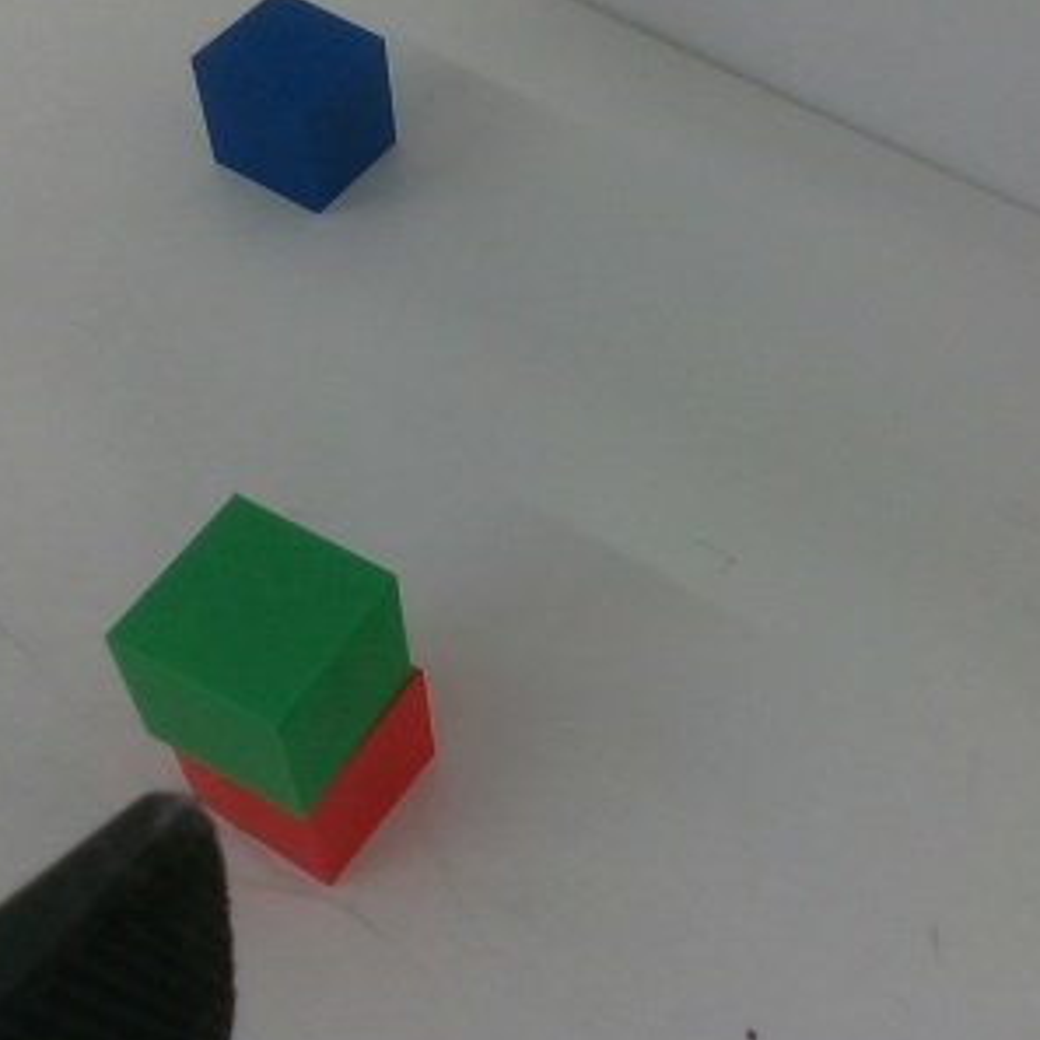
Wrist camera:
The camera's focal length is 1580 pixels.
**Would a ruler show the blue cube seen at [295, 99] as wider than 50 mm? Reply YES or NO.**
YES

**Which is the more faraway one, the red cube seen at [355, 814] or the green cube seen at [253, 653]?**
the red cube

**Distance of the red cube seen at [355, 814] relative to the green cube seen at [253, 653]? No need to be exact.**
roughly 80 mm

**From where this photo was taken, how far away is the blue cube seen at [295, 99]? No need to be exact.**
roughly 568 mm

